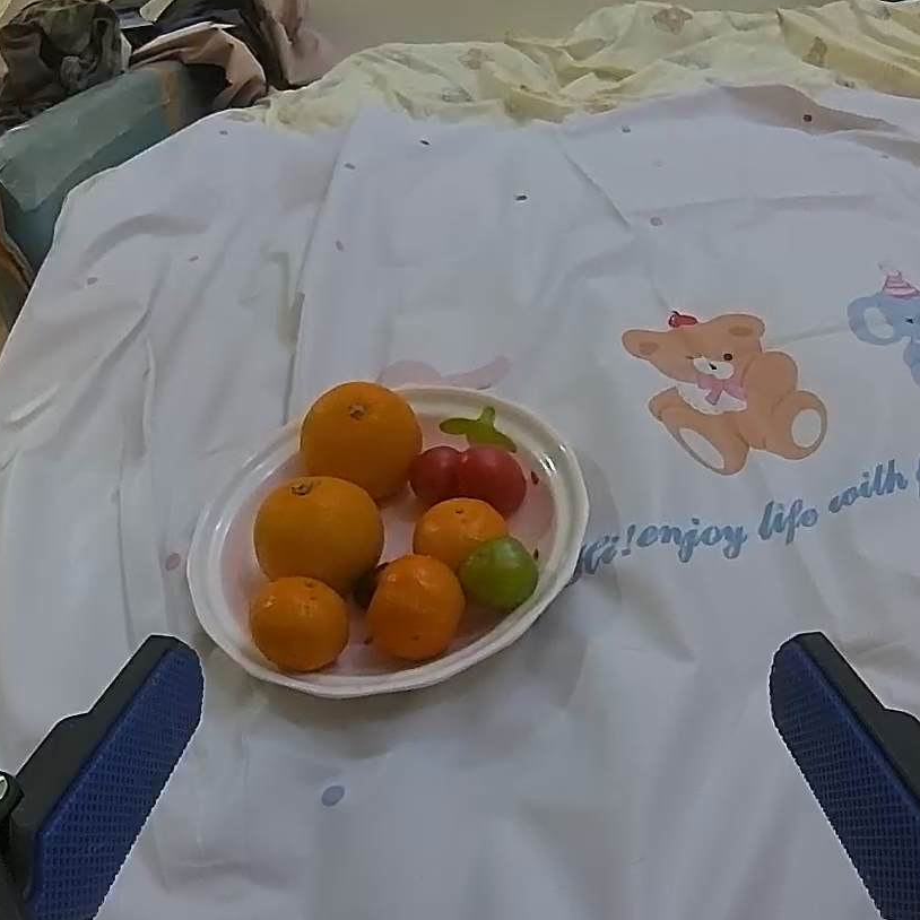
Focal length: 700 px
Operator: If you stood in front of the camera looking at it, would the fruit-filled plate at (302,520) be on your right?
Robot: Yes
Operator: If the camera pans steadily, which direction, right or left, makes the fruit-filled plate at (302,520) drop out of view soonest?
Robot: Right
